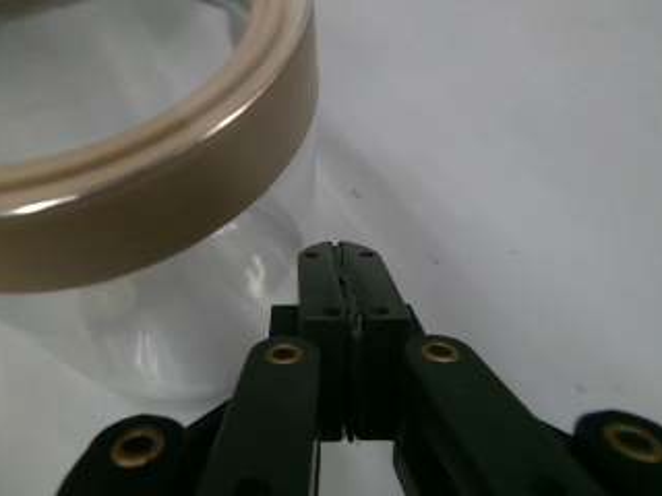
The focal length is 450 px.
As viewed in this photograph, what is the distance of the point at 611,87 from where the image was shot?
0.193m

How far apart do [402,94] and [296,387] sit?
0.156 m

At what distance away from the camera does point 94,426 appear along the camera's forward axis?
117mm

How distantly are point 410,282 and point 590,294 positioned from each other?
55mm

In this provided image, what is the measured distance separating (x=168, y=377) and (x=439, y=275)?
8.6cm

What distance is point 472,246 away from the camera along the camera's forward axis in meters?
0.152

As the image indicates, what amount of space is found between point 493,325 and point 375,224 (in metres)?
0.049

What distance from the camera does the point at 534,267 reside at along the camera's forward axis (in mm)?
149

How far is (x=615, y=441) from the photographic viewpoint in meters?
0.057

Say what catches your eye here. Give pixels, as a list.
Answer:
- jar (98, 187)

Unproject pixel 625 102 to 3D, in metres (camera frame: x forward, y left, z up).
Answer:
(0.189, -0.118, 0.059)

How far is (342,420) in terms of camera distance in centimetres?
7.7

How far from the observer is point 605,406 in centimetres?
12.7

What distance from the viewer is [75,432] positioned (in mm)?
117

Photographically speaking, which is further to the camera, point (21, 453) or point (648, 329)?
point (648, 329)

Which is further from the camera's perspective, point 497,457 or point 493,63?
point 493,63

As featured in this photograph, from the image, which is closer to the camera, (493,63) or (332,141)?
(332,141)

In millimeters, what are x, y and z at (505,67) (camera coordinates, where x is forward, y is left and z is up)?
(199, -75, 78)
